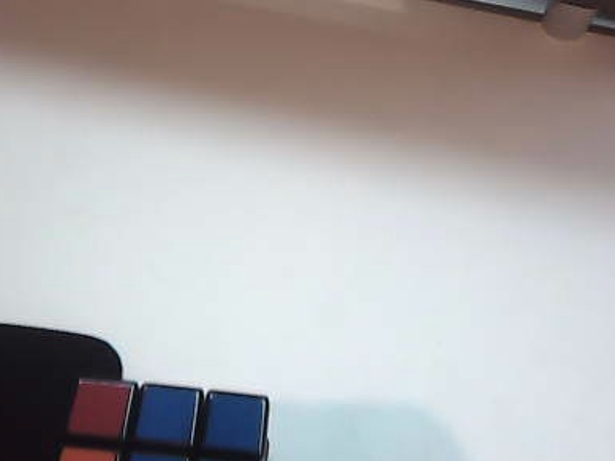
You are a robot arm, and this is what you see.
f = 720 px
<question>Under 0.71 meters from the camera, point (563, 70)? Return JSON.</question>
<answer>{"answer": true}</answer>
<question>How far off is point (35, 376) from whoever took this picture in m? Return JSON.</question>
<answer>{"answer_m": 0.26}</answer>
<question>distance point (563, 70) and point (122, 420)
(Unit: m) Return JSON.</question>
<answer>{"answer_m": 0.28}</answer>
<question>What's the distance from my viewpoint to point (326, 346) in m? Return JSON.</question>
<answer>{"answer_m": 0.28}</answer>
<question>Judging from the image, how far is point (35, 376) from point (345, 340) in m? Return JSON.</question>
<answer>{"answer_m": 0.12}</answer>
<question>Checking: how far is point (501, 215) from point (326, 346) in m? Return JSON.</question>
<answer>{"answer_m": 0.10}</answer>
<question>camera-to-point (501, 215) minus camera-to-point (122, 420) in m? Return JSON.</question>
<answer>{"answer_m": 0.12}</answer>
